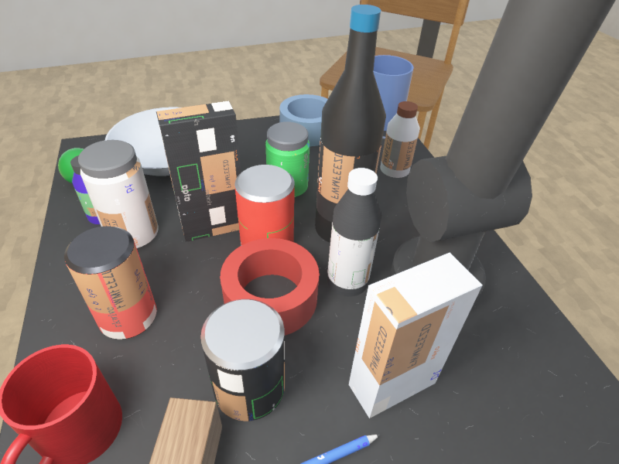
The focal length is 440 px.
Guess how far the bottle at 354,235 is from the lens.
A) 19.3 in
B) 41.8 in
A) 19.3 in
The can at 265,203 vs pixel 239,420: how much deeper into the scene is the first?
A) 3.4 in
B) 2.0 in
A) 3.4 in
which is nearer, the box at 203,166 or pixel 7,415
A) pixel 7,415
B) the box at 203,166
A) pixel 7,415
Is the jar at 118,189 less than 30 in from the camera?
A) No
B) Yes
B) Yes
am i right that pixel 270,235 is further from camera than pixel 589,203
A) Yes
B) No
B) No
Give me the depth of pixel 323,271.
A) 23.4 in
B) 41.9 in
A) 23.4 in
